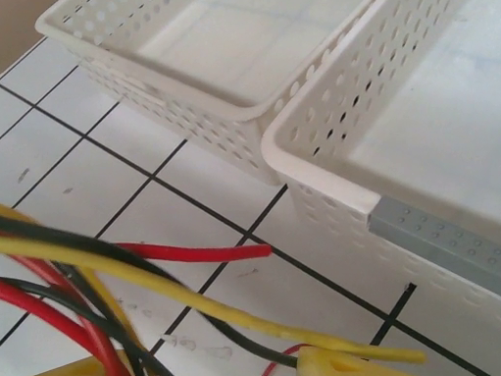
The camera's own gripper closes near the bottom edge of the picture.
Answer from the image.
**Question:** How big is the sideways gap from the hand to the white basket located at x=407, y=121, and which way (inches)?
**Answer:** right: 5.3 in

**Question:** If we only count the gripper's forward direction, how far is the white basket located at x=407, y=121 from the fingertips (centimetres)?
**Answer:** 20.0 cm

